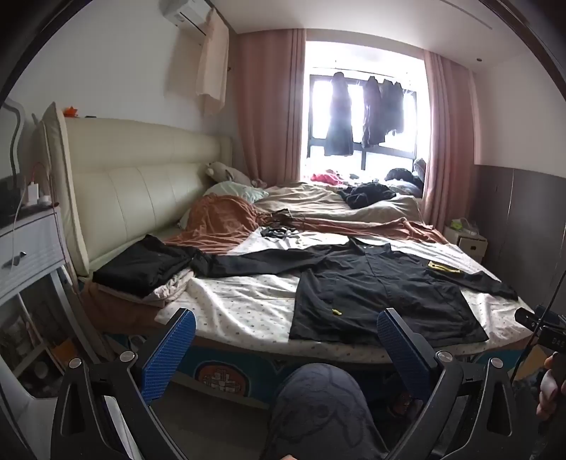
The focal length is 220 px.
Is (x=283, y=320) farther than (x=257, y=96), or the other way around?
(x=257, y=96)

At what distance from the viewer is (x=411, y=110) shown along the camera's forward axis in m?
2.18

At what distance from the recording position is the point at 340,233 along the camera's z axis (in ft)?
3.90

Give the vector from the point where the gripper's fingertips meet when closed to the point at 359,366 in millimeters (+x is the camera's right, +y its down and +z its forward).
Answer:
(144, 198, 220)

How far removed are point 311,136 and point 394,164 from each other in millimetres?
1167

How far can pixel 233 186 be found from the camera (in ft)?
4.71

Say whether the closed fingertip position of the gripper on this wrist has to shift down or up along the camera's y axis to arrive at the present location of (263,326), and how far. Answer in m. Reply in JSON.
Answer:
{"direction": "down", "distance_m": 0.146}

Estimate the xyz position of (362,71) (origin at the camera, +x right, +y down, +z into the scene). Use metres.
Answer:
(0.954, -2.097, 1.872)

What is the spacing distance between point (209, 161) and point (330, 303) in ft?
5.42

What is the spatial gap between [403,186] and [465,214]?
0.73 m

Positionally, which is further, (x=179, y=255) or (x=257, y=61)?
(x=257, y=61)

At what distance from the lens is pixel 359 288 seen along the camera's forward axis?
1.803 feet

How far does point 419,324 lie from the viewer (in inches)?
16.30

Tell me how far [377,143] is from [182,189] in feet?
6.53

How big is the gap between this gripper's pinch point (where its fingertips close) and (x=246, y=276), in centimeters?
55.0

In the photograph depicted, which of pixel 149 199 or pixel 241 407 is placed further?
pixel 149 199

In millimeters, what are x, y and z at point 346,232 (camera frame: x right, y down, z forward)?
(351, -72, 1184)

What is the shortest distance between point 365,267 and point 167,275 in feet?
2.15

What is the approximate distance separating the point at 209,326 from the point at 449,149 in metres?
2.20

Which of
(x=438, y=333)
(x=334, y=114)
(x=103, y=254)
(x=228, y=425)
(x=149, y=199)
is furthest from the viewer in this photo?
(x=334, y=114)

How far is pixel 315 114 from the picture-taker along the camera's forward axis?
2531 mm

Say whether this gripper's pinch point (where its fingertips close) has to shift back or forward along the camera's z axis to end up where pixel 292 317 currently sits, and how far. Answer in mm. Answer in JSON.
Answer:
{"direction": "forward", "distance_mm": 363}

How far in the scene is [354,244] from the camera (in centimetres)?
92.9

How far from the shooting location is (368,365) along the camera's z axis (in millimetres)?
348

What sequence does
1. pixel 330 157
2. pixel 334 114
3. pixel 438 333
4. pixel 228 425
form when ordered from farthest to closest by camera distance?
pixel 330 157 > pixel 334 114 > pixel 228 425 > pixel 438 333

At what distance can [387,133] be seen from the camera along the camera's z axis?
76.19 inches

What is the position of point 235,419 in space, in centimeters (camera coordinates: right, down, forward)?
(-15.9, 57.4, 53.0)
